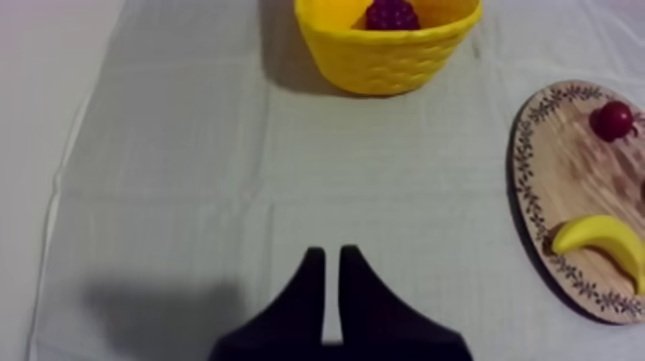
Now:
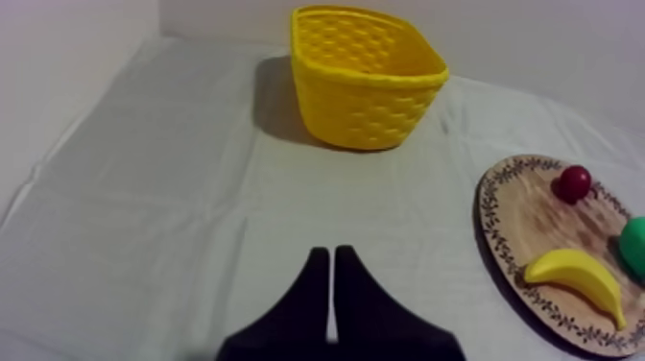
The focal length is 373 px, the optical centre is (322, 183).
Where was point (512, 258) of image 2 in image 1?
[542, 220]
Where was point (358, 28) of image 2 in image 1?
out of view
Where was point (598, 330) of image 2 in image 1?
[617, 295]
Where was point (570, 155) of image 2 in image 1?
[612, 73]
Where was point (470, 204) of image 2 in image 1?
[504, 151]
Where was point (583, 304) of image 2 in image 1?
[607, 265]
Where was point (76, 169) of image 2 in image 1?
[94, 171]
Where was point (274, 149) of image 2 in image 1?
[292, 107]
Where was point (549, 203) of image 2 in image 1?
[586, 141]
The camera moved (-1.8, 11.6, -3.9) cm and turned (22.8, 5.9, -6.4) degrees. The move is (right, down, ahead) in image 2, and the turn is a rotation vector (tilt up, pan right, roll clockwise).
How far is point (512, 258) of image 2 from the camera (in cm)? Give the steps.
Match in image 1: (542, 220)
Lens distortion: too large to triangulate
Depth ≈ 35.9 cm
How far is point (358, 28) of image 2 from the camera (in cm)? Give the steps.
Match in image 1: out of view, so can't triangulate
Depth ≈ 56.7 cm
